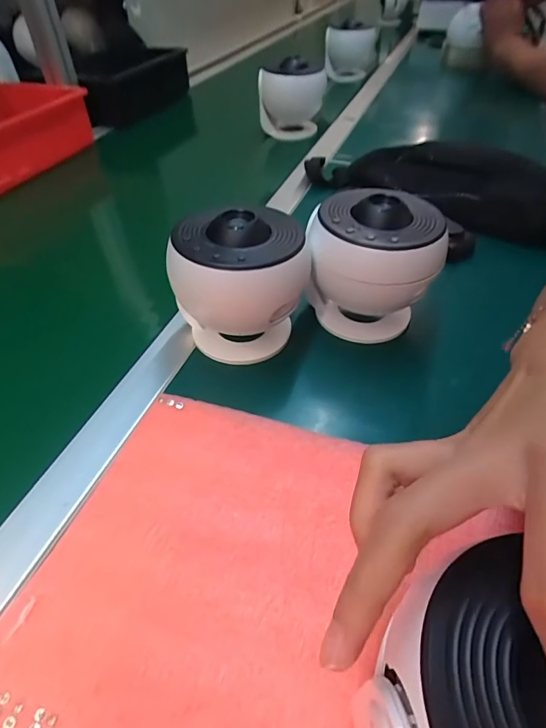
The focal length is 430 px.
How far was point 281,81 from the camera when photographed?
723mm

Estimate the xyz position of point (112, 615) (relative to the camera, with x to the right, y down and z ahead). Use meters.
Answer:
(-0.088, 0.139, 0.236)

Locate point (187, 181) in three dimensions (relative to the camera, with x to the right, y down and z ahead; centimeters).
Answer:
(-27.4, -58.4, 136.7)

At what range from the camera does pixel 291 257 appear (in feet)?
1.019

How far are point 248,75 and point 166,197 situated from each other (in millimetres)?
488

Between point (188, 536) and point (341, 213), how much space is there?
26.9 cm

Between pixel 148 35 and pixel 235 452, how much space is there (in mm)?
1309

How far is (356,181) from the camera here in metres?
0.584

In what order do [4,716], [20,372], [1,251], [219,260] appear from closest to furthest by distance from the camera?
[4,716] → [219,260] → [1,251] → [20,372]

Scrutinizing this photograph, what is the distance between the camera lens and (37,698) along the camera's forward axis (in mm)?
213

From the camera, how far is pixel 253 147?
122.1 cm

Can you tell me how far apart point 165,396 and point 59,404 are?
2.129 ft

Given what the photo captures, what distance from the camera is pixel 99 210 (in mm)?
964

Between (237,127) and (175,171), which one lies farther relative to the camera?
(175,171)

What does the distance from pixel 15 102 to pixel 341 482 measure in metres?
0.899

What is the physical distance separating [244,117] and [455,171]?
786 mm

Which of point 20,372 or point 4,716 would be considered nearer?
point 4,716

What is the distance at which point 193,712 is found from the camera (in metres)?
0.206

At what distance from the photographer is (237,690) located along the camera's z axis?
0.697ft

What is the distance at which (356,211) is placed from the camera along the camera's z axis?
35.1 centimetres

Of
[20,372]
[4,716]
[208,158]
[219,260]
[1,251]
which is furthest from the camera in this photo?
[208,158]

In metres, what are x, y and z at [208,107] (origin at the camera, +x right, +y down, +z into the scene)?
(-0.174, -0.692, 1.154)

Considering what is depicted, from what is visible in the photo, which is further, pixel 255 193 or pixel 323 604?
pixel 255 193
